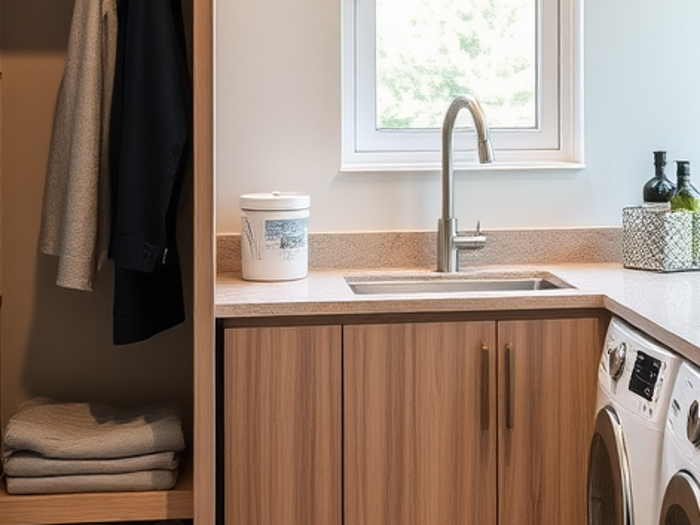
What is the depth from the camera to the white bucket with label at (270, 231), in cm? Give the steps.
Edge pixels: (274, 192), (274, 280)
Actual size across the line of sight: about 19.2 cm
Size in the image = 280 - 192 = 88 px
Focal length: about 1640 px
Depth = focal length * actual size / size in the image = 1640 * 19.2 / 88 = 357.8 cm
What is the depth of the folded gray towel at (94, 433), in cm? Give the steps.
Edge pixels: (5, 427), (184, 434)
Actual size across the line of sight: about 36.4 cm
Size in the image = sqrt((184 - 5)^2 + (434 - 427)^2) = 179 px
Depth = focal length * actual size / size in the image = 1640 * 36.4 / 179 = 333.5 cm
